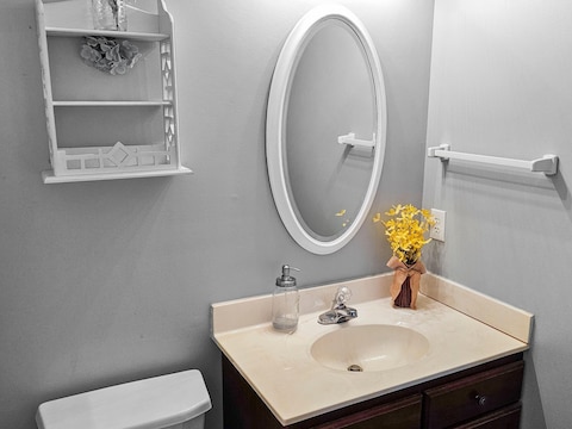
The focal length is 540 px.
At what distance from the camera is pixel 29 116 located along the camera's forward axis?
132cm

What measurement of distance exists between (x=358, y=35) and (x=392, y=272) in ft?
2.70

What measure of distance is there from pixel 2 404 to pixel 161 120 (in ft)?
2.77

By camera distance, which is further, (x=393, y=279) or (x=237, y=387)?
(x=393, y=279)

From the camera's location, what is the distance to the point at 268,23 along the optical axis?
156 centimetres

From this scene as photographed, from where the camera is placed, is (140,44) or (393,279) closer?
(140,44)

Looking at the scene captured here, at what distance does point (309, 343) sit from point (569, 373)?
721 millimetres

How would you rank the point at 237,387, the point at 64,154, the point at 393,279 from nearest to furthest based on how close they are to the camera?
the point at 64,154, the point at 237,387, the point at 393,279

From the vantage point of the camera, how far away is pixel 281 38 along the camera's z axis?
5.21 ft

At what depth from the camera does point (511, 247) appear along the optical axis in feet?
5.27

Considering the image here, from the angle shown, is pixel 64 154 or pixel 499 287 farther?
pixel 499 287

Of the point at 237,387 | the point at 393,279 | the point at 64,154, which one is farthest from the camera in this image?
the point at 393,279

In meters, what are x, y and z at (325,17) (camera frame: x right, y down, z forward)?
(0.12, -0.59, 1.63)

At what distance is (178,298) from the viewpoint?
1.57 metres

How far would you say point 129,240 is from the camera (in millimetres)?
1481

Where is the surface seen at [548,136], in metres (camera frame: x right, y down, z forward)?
(0.72, -0.21, 1.47)

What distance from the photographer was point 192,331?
5.31 feet

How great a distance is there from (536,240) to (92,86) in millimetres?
1275

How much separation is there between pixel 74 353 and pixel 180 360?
0.30 meters

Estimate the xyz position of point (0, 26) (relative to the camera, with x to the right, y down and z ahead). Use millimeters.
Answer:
(-662, -435, 1265)

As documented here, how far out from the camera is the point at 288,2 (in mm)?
1576

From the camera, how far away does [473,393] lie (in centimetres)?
150

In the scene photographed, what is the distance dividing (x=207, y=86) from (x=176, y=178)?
269 millimetres
